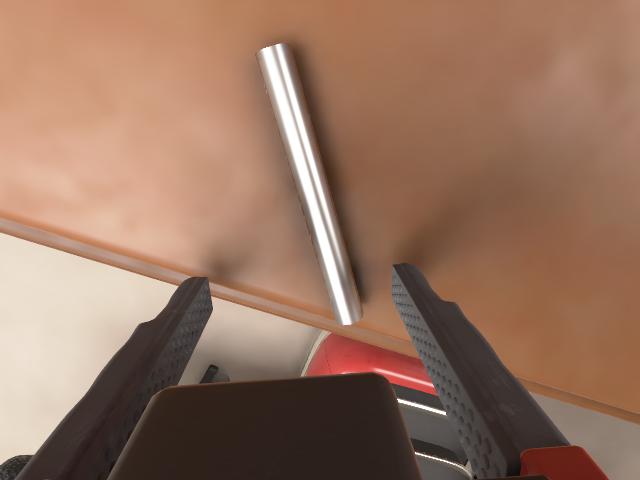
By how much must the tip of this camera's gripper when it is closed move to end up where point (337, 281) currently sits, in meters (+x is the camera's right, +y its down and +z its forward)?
(0.016, -0.003, -0.002)

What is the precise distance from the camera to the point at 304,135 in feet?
0.47

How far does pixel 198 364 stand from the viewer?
1089mm

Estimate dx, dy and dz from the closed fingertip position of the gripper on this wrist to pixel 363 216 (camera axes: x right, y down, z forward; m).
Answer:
(0.028, -0.032, 0.003)

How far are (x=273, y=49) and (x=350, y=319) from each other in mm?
116

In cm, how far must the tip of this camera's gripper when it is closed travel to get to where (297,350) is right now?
97.0

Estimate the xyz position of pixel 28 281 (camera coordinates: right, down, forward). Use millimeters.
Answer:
(-772, 110, 983)

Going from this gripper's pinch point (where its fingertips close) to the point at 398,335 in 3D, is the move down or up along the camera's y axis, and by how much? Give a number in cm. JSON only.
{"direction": "down", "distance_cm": 2.8}

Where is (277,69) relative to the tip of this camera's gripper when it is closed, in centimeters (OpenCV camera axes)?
(-0.7, -8.4, -3.1)

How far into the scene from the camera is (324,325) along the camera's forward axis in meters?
0.21

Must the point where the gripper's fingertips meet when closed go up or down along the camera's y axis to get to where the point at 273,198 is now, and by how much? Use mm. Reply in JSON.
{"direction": "up", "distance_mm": 40}

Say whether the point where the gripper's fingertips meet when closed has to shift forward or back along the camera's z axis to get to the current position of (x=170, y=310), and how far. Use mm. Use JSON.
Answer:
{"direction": "back", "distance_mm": 33}

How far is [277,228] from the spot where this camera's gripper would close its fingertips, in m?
0.03

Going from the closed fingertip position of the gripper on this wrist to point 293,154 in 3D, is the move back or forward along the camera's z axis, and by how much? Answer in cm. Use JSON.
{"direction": "back", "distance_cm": 2.0}

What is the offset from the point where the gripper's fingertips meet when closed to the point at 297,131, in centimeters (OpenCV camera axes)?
(0.0, -6.3, -2.4)

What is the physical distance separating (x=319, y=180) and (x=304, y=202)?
0.037 feet

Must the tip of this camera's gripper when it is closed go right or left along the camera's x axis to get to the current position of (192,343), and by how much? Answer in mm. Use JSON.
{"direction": "left", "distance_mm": 38}

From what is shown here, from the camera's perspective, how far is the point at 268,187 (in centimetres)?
16.4

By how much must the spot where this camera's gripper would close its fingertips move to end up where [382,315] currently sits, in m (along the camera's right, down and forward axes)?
(0.040, 0.017, 0.020)
